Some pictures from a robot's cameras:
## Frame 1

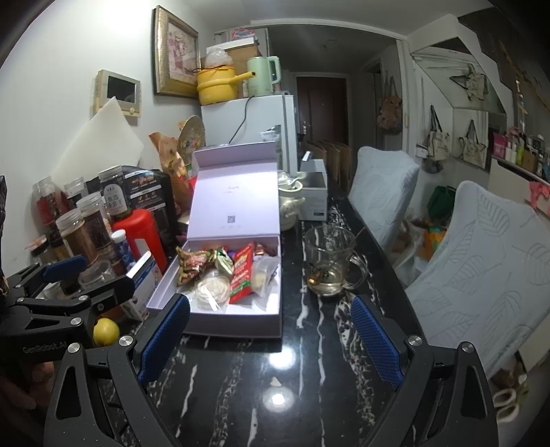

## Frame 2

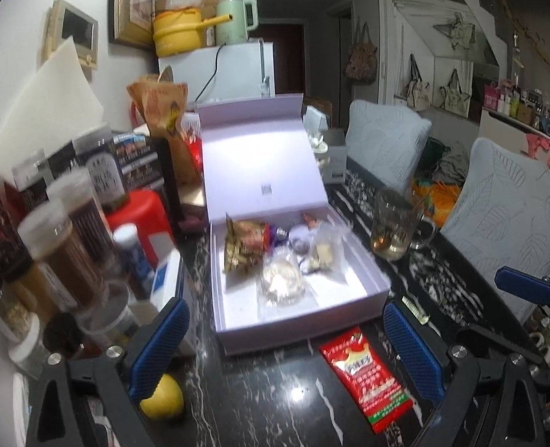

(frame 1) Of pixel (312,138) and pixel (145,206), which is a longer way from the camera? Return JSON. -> {"result": "pixel (312,138)"}
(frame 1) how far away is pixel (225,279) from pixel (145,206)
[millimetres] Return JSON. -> {"result_mm": 282}
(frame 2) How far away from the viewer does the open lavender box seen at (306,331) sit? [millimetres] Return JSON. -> {"result_mm": 280}
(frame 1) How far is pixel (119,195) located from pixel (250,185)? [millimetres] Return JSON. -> {"result_mm": 314}
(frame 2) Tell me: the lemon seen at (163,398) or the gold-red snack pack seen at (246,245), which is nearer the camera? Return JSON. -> {"result": "lemon"}
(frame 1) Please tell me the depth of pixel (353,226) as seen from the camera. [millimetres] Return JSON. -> {"result_mm": 595}
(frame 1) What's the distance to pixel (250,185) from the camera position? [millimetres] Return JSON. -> {"result_mm": 518}
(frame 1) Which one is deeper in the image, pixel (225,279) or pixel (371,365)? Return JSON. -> {"result": "pixel (225,279)"}
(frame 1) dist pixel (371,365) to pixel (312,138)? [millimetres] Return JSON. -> {"result_mm": 3923}
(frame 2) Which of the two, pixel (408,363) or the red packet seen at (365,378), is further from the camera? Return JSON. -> {"result": "red packet seen at (365,378)"}
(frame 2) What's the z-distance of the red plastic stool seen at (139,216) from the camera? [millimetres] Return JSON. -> {"result_mm": 284}
